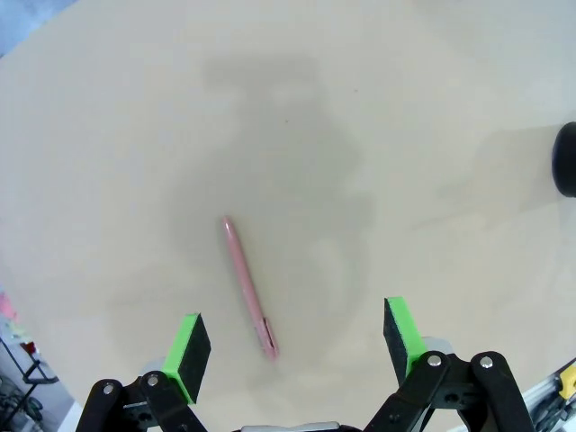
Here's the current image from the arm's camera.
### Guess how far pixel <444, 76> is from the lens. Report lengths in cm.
22.8 cm

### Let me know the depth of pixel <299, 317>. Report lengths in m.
0.284 m

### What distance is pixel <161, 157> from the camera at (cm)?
24.0 cm

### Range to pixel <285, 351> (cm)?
29.5 cm

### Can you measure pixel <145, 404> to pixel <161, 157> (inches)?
7.7 in

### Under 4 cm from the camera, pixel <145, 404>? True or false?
False

